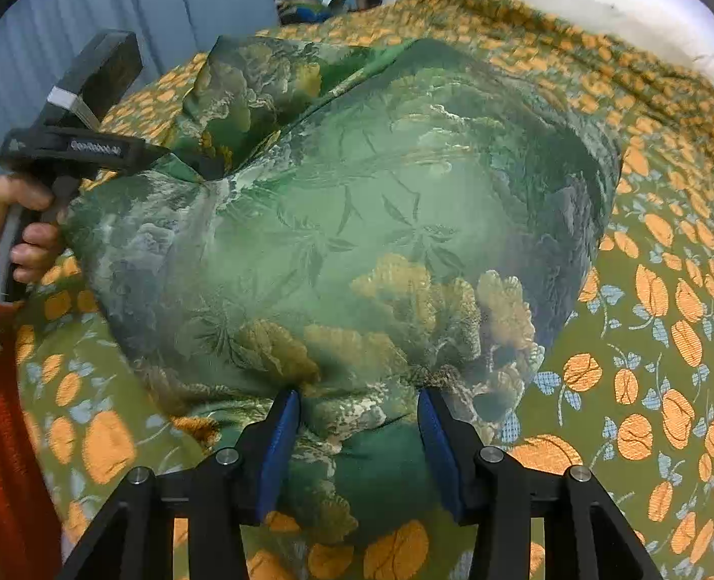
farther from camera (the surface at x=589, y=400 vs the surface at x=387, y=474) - the surface at x=589, y=400
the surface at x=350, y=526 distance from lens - 92 mm
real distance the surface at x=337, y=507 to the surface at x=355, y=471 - 17 mm
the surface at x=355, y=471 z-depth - 102 mm
